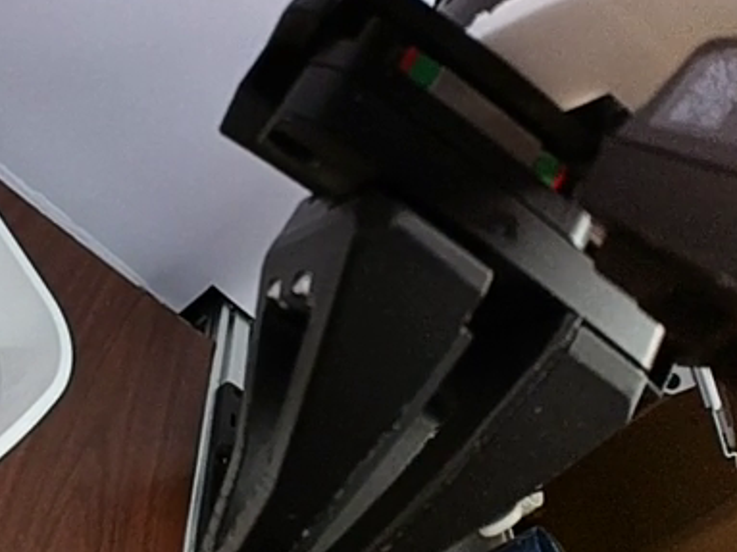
Q: Does the spot at x=628, y=441 fall at a range of less than 1000 millimeters from the camera? Reply YES or NO.
A: NO
Q: How far is the spot at x=281, y=462 from the spot at x=389, y=99?
A: 52 millimeters
Q: Where along the depth axis is the spot at x=368, y=331, counting from the camera?
A: 85 millimeters
Q: Tell me how far into the scene the spot at x=291, y=24 sits, measured from the camera.
A: 85 millimeters
Q: Estimate the camera's range to the spot at x=389, y=99.
A: 83 millimeters
Q: distance from camera to the spot at x=320, y=495?
A: 90 millimeters
